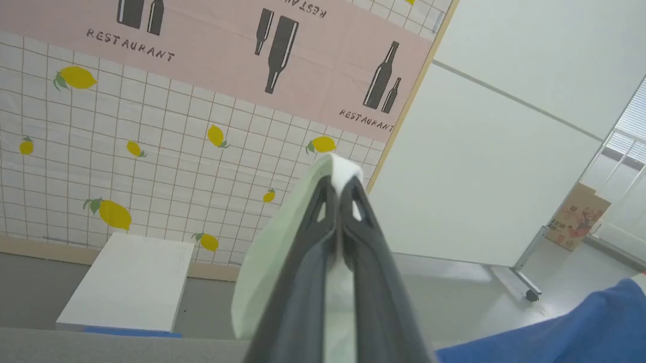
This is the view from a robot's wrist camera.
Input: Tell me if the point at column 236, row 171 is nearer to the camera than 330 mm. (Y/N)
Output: N.
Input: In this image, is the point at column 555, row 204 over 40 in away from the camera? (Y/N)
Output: Y.
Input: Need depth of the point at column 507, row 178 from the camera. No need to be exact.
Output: The distance between the lens and the point at column 507, row 178 is 127 cm.
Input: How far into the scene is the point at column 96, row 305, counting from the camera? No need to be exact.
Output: Seen from the camera, the point at column 96, row 305 lies at a depth of 63 cm.
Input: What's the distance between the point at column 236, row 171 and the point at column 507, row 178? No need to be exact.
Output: Between the point at column 236, row 171 and the point at column 507, row 178, the distance is 117 cm.
